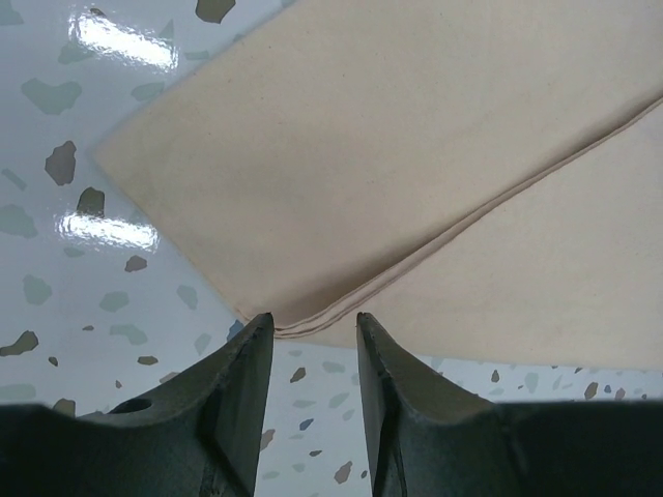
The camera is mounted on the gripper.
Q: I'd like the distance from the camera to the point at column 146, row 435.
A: approximately 46 millimeters
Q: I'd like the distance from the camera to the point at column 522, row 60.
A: approximately 232 millimeters
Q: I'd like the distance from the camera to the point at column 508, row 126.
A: approximately 243 millimeters
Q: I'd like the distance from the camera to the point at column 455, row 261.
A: approximately 258 millimeters
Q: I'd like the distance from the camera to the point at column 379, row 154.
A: approximately 225 millimeters
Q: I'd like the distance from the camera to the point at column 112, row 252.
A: approximately 202 millimeters
